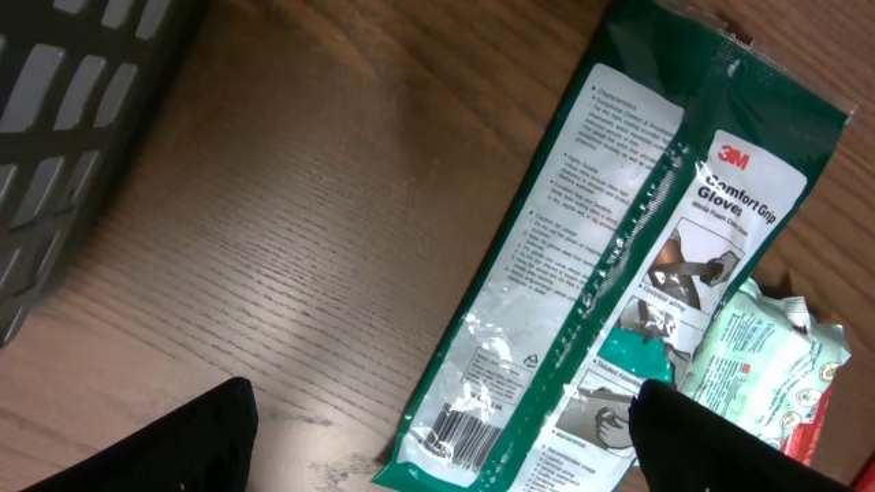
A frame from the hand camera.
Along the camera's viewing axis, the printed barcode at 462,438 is 251 millimeters out.
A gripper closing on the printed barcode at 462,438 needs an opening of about 36 millimeters.
